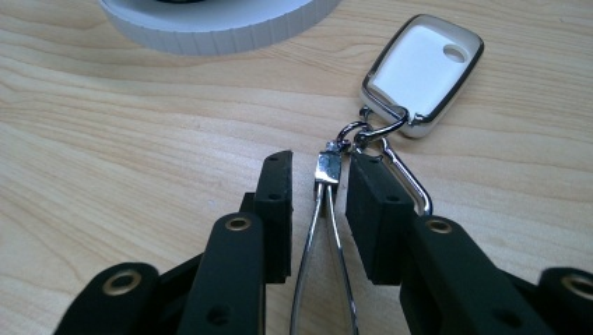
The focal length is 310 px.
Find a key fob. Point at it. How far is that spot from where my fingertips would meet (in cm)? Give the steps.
Where the fingertips would meet: at (320, 185), depth ≈ 11.2 cm
Key fob: at (423, 69), depth ≈ 13.8 cm
Forward = object depth − fingertip depth = 13.8 − 11.2 = 2.6 cm
Right of the fingertips ≈ 4.9 cm
Down from the fingertips ≈ -5.1 cm
Distance = √(forward² + right² + down²) = √(2.6² + 4.9² + (-5.1)²) = 7.5 cm
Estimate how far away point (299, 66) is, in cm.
16.1
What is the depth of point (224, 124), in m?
0.14
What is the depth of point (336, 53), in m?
0.17
